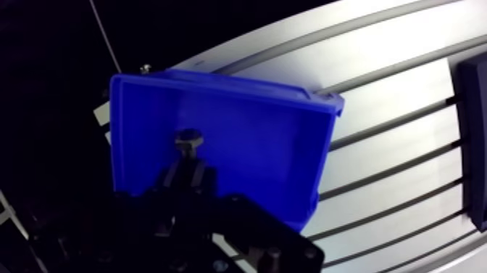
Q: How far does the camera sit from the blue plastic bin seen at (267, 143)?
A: Roughly 0.258 m.
